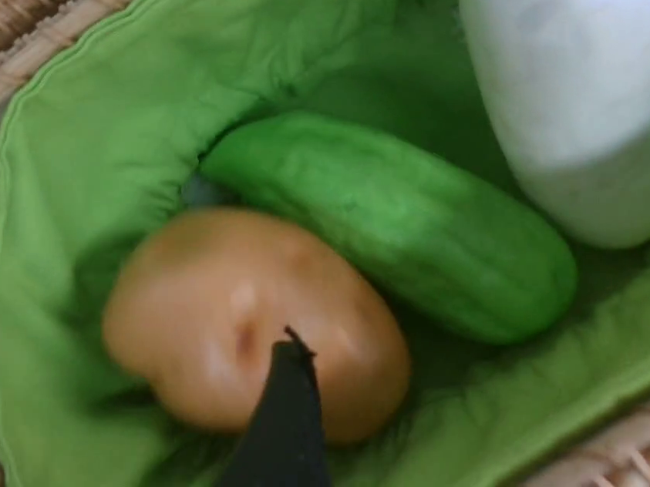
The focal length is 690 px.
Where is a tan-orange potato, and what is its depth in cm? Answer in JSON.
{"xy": [234, 276], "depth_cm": 17.8}
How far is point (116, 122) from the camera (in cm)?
21.1
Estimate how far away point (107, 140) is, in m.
0.21
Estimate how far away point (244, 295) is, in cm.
17.6
